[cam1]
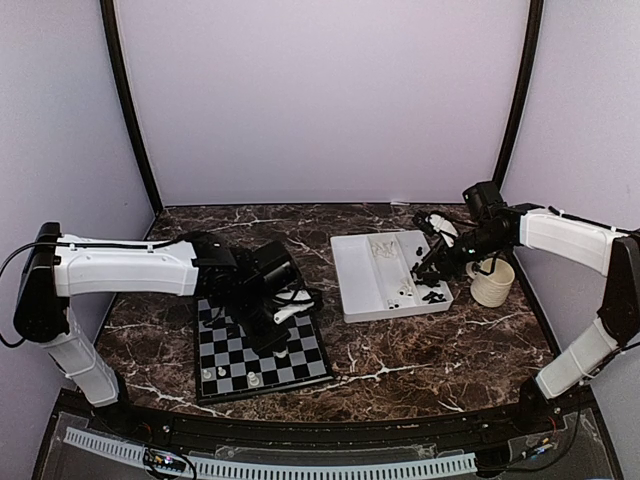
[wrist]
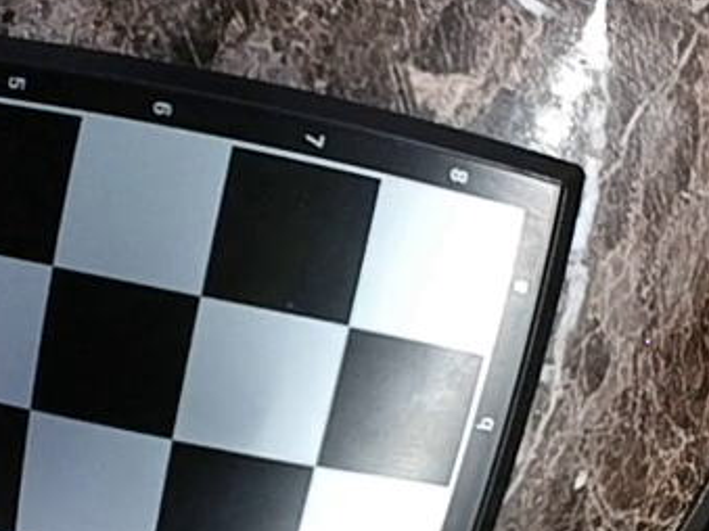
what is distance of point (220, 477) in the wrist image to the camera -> 5.8 inches
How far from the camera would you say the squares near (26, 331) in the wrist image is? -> 5.4 inches
